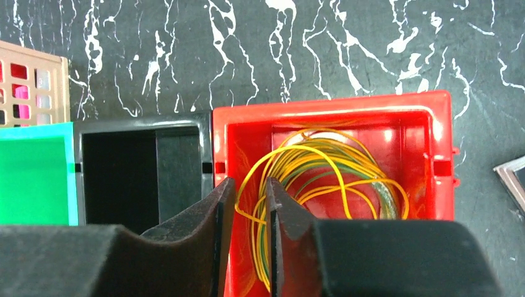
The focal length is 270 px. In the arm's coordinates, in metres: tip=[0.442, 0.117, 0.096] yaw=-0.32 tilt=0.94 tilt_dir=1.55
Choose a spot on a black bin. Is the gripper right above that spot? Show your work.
Black bin: pixel (145, 168)
Spot straight below the gripper: (288, 172)
Offset right in the image ≈ -0.135 m
Offset up in the image ≈ 0.003 m
Image right, in the arm's axes = (cos(yaw), sin(yaw)) = (cos(-0.32), sin(-0.32)) = (0.949, -0.315)
Image up, in the arm's axes = (-sin(yaw), cos(yaw)) = (0.315, 0.949)
Move = offset right × image right + offset up × image up = -0.135 × (0.949, -0.315) + 0.003 × (0.315, 0.949) = (-0.127, 0.045) m
Target = tip + move = (0.442, 0.117) + (-0.127, 0.045) = (0.315, 0.162) m
Distance to move = √((-0.127)² + 0.045²) = 0.135 m
Lined up (within 0.02 m)? 0.135 ≥ 0.02, so no
